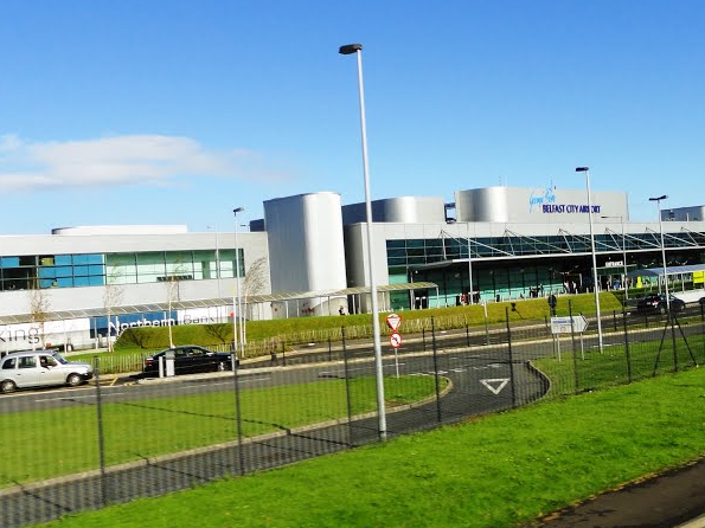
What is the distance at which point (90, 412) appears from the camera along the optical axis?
2647 centimetres

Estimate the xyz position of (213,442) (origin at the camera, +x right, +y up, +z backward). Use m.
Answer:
(-3.12, -4.07, -19.13)

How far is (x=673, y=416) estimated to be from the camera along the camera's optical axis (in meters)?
17.7

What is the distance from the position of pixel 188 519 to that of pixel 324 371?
73.8 ft

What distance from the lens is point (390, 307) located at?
73.1 m

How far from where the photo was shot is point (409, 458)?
15.7 meters

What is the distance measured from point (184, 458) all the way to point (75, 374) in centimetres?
2400

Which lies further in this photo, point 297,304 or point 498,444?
point 297,304

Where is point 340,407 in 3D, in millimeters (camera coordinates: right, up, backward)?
(-293, -4063, -23167)

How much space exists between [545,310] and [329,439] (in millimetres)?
47479

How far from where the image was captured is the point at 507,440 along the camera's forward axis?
16.5 meters

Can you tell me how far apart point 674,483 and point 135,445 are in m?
12.2

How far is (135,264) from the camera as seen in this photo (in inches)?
2732

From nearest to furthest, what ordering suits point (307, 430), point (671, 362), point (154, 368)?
point (307, 430)
point (671, 362)
point (154, 368)

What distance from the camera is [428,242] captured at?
7783cm

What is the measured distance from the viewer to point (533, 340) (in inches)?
1743

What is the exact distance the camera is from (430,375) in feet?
98.8

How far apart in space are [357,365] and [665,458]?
70.4 ft

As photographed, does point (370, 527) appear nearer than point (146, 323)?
Yes

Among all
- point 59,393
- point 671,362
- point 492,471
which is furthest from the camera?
point 59,393

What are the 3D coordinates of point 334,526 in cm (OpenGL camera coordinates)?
(-23, -375, -1181)

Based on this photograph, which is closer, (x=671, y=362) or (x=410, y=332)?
(x=671, y=362)

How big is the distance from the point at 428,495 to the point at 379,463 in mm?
2530
